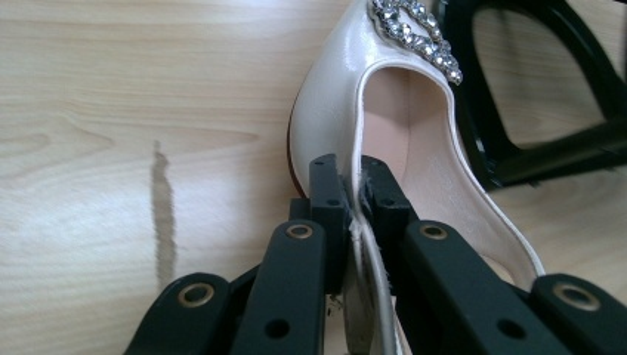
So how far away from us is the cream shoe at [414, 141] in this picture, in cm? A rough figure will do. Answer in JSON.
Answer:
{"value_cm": 16}
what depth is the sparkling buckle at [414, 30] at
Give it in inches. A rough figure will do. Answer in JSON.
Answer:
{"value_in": 6}
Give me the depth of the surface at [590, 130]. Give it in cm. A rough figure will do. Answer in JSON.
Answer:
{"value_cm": 18}
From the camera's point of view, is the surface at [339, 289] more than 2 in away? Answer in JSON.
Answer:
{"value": true}
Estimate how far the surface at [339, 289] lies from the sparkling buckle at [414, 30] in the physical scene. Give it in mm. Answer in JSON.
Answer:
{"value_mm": 115}
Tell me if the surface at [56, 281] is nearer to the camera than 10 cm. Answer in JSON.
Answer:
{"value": false}
